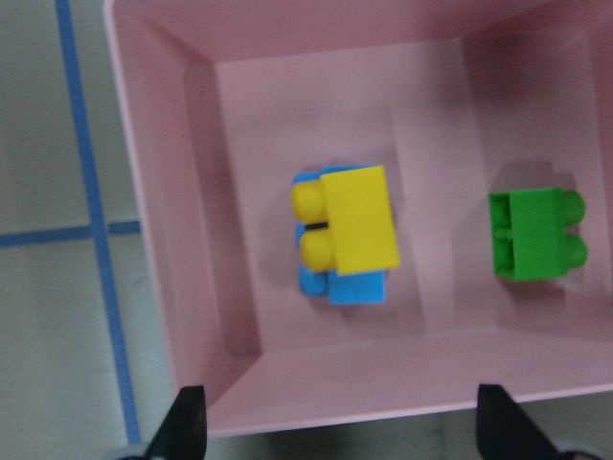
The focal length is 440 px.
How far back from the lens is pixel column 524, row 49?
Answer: roughly 33 centimetres
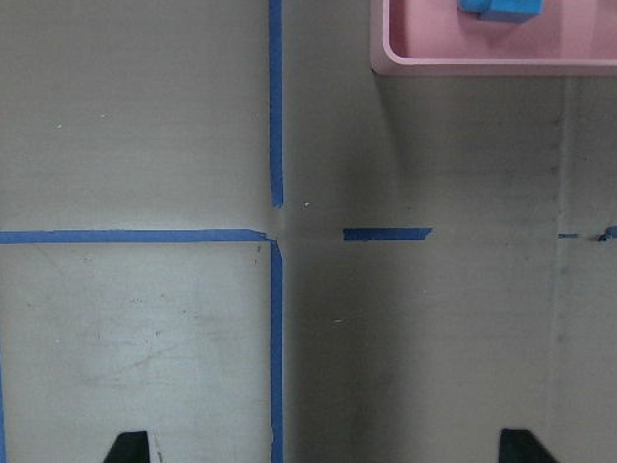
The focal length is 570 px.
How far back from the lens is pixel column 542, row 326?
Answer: roughly 50 centimetres
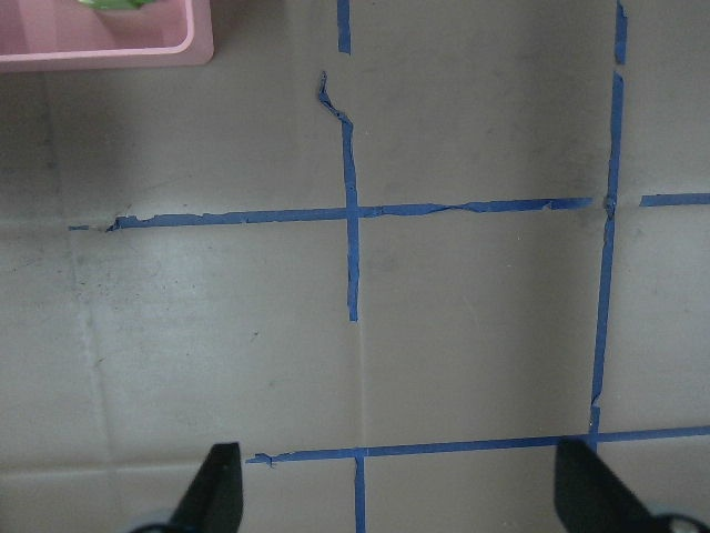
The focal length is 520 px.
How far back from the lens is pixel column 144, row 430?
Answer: roughly 50 centimetres
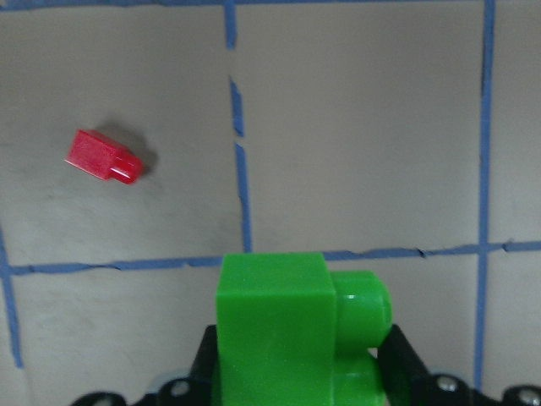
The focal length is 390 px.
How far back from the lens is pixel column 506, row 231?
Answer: roughly 40 centimetres
